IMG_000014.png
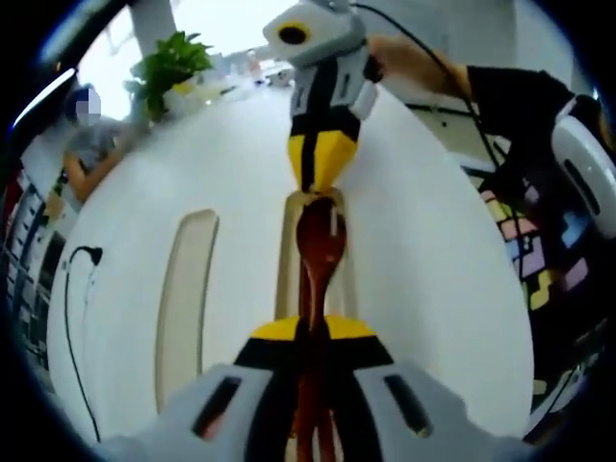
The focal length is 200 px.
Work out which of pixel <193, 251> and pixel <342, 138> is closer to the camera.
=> pixel <342, 138>
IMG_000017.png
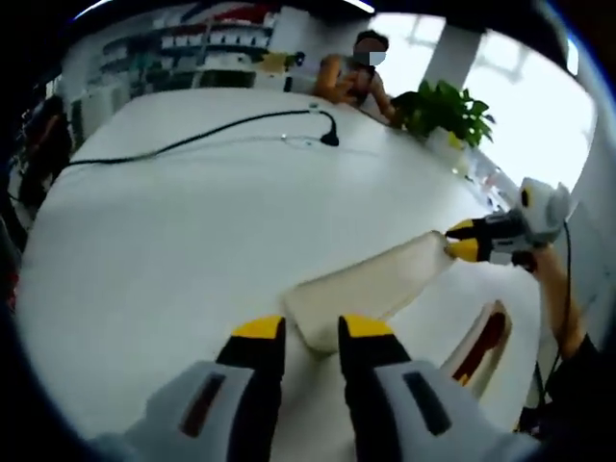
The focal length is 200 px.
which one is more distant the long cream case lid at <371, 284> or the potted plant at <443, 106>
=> the potted plant
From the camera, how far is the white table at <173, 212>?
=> 0.153m
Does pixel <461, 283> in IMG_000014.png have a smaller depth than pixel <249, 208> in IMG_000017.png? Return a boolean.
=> true
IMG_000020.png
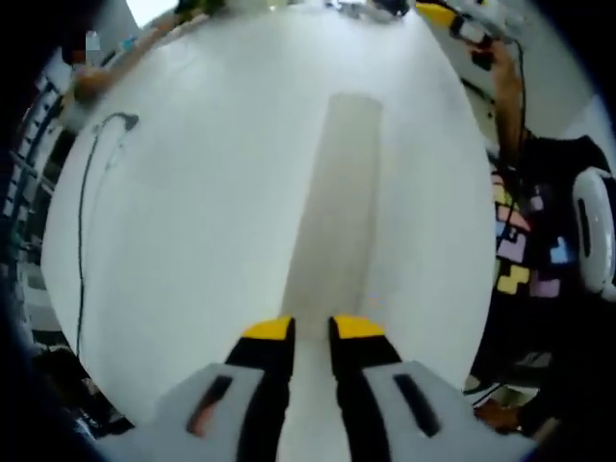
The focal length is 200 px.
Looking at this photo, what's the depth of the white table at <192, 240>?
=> 0.169m
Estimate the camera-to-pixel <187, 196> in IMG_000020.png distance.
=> 0.181m
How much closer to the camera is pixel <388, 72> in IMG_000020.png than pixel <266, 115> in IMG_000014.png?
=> 0.125m
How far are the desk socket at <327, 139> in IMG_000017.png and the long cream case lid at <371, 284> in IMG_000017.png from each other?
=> 0.286m
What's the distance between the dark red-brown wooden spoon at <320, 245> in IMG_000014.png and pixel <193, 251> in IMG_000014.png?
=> 0.133m
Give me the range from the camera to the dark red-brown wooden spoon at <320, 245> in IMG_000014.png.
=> 0.149m
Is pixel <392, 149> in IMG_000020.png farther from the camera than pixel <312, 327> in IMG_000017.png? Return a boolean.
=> true
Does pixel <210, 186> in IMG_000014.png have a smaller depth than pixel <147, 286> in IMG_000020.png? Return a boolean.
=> false
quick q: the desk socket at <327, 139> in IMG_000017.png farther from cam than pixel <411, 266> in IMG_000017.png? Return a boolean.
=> true
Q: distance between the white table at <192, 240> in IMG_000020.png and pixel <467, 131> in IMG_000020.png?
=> 0.379m
